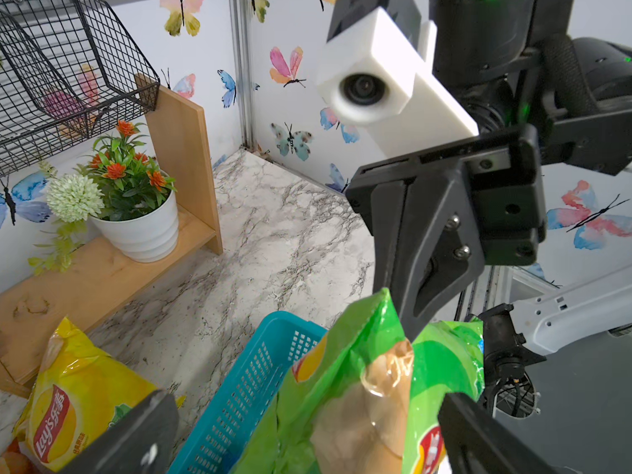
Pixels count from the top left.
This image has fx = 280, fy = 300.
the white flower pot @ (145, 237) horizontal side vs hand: Left
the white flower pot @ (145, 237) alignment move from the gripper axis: Left by 251 millimeters and down by 100 millimeters
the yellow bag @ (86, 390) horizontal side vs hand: Left
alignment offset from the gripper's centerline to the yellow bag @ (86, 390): Left by 261 millimeters and down by 206 millimeters
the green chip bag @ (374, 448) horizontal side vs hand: Right
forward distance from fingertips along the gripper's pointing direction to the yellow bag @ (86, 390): 162 millimeters
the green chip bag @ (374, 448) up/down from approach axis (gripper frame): Down by 14 millimeters
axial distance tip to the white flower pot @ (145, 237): 334 millimeters
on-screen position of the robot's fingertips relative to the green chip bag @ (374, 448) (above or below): Above
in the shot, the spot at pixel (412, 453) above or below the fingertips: Below
